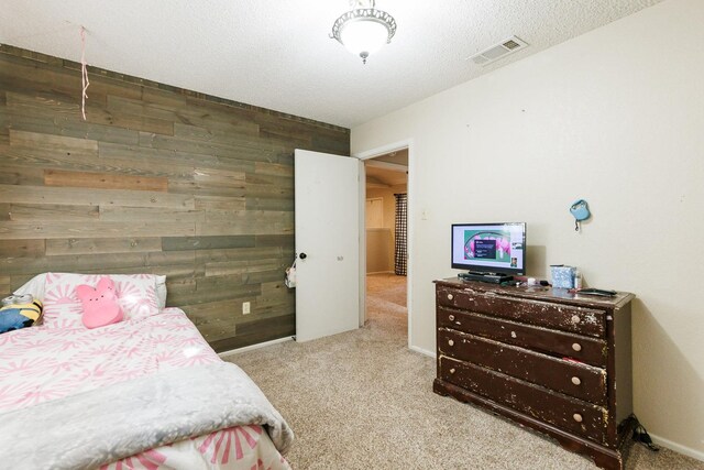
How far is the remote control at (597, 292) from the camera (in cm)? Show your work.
Edge pixels: (576, 290), (616, 294)
Actual span parallel to the image plane ≈ 23.3 cm
Apparent span = sqrt((616 - 576)^2 + (294 - 290)^2) = 40 px
Focal length ≈ 330 px
Distance = focal length * actual span / apparent span = 330 * 23.3 / 40 = 192.2 cm
